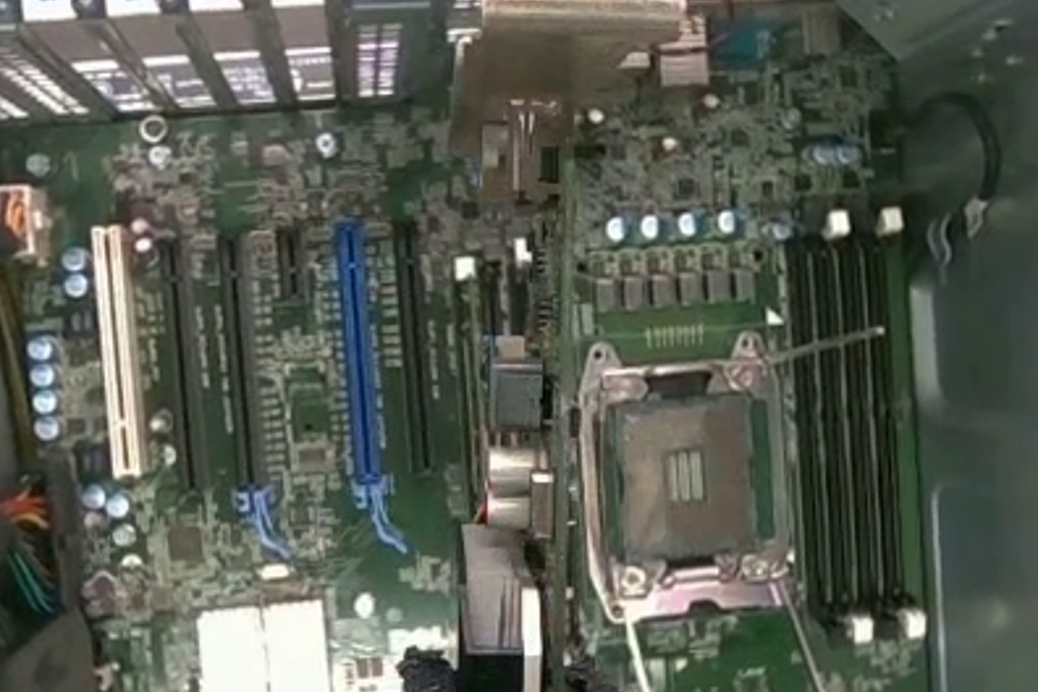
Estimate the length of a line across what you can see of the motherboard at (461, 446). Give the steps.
Real size: about 31.0 cm
Endpoints: (50, 492), (907, 397)
Apparent size = sqrt((907 - 50)^2 + (492 - 397)^2) = 862 px
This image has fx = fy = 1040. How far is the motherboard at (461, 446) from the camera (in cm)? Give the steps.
Depth = focal length * real size / apparent size = 1040 * 31.0 / 862 = 37.4 cm
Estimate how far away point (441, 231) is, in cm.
36.9
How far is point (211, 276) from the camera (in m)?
0.363
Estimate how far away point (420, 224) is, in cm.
36.9
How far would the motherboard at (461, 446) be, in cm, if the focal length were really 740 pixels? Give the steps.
Depth = focal length * real size / apparent size = 740 * 31.0 / 862 = 26.6 cm
